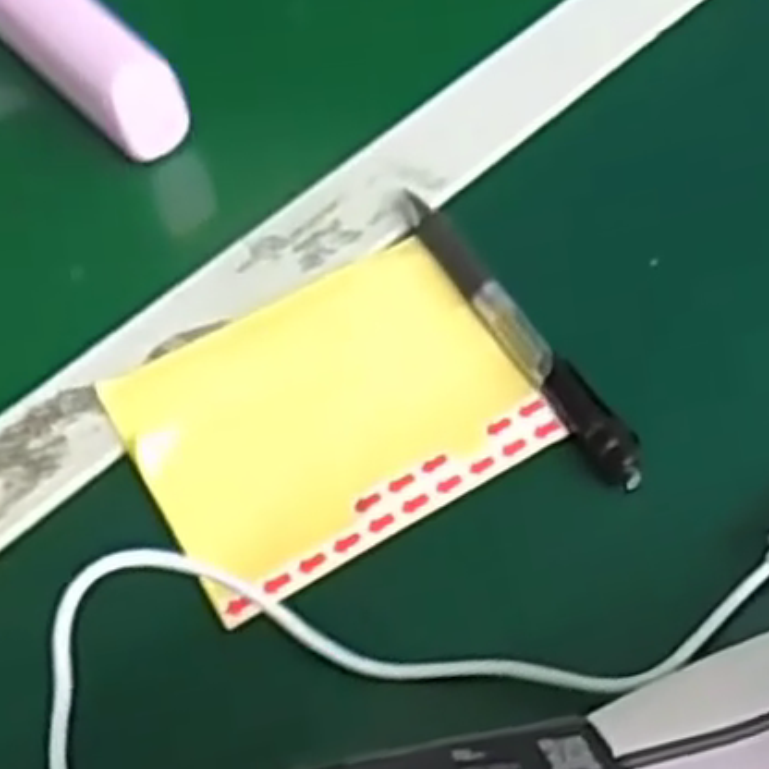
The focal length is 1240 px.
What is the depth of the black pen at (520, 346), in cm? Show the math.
Opposite edges: (403, 201), (642, 477)
Real size across the line of sight: about 12.2 cm
Size in pixels = sqrt((642 - 403)^2 + (477 - 201)^2) = 365 px
Distance = focal length * real size / size in pixels = 1240 * 12.2 / 365 = 41.4 cm
